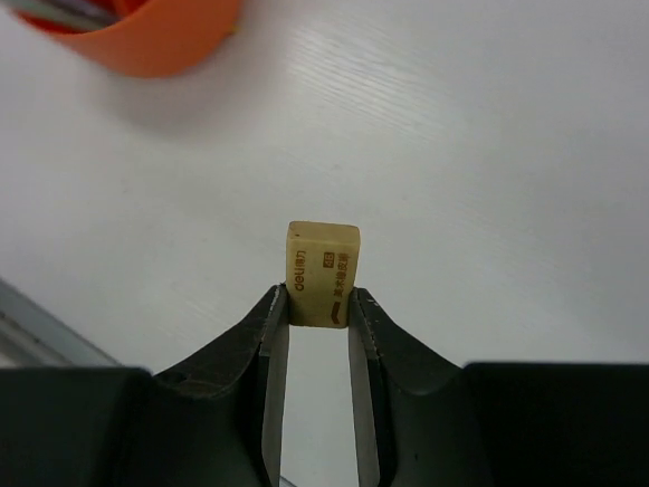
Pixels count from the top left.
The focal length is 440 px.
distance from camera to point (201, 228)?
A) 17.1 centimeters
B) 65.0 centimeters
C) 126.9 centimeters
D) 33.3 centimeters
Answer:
D)
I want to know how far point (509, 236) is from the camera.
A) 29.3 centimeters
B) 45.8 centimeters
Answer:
A)
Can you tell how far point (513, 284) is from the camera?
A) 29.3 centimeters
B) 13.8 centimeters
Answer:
A)
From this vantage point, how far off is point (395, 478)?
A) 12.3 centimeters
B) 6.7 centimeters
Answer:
B)
